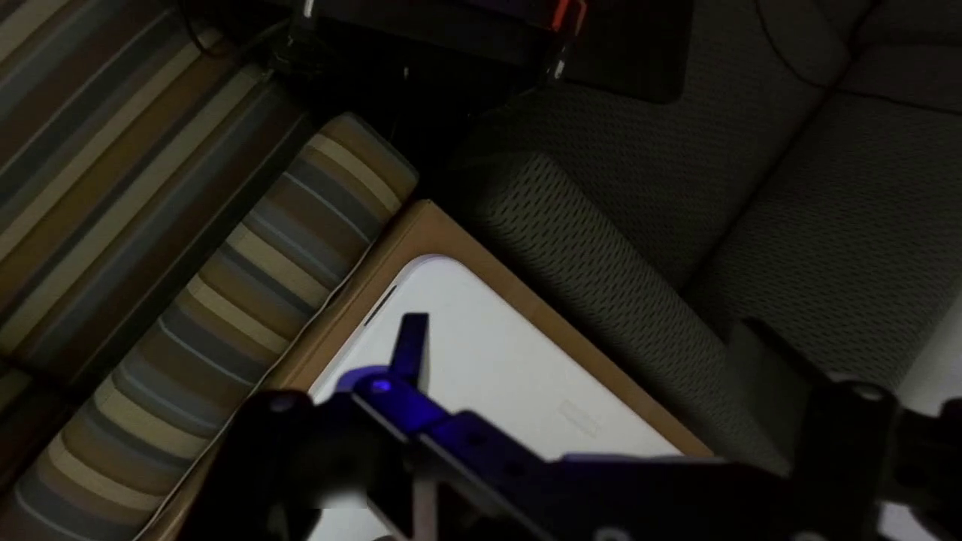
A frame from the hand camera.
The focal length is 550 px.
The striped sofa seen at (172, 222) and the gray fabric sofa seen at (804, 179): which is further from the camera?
The gray fabric sofa.

